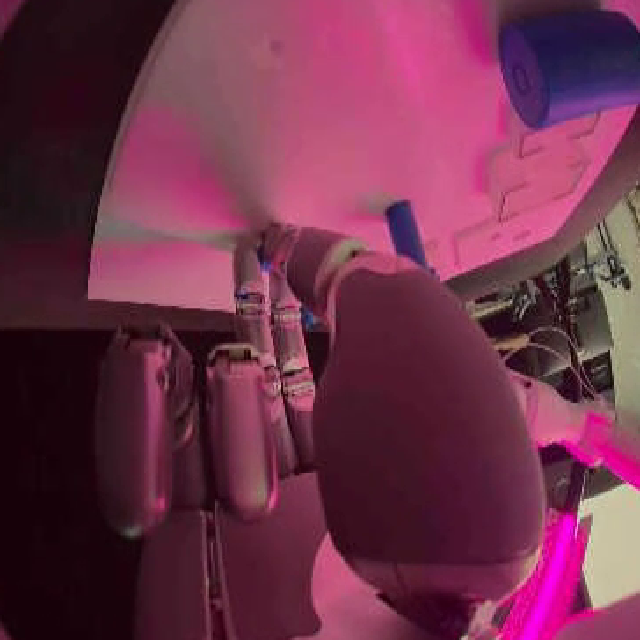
Measured from the camera, the point at <436, 238> is 189 mm away.
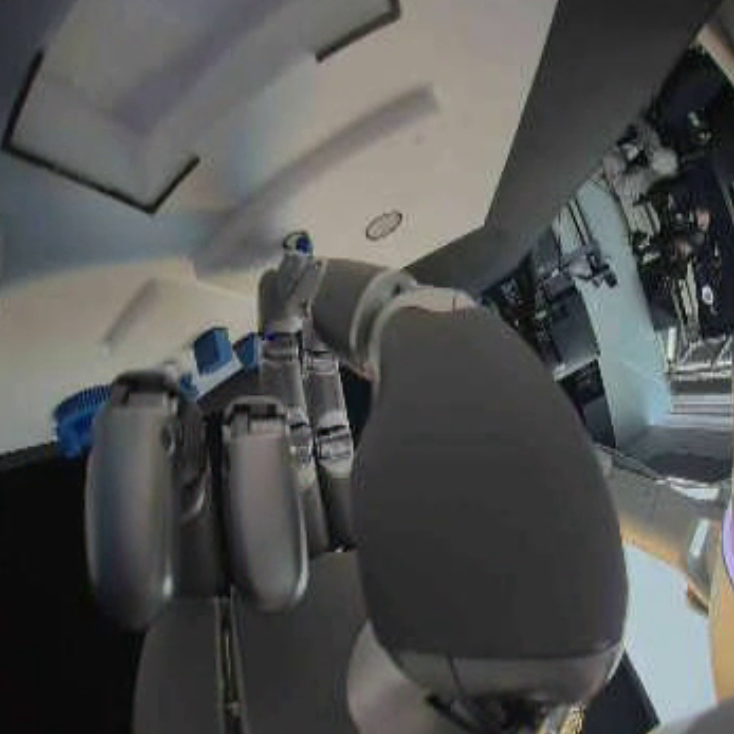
Measured from the camera, the point at <202, 117> is 45 mm away.
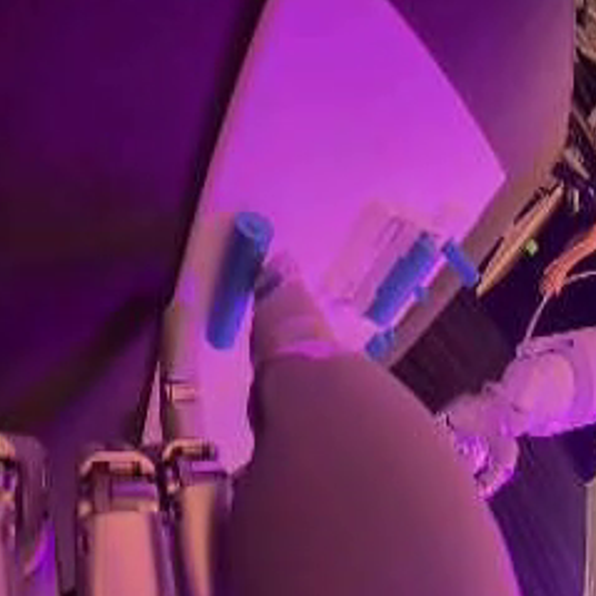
Measured from the camera, the point at <93, 203> is 82 mm away.
